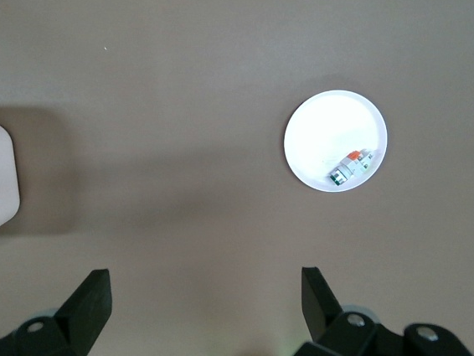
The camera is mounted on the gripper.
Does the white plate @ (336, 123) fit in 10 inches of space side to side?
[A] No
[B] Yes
[B] Yes

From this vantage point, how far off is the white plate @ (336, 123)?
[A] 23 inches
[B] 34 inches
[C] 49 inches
[A] 23 inches

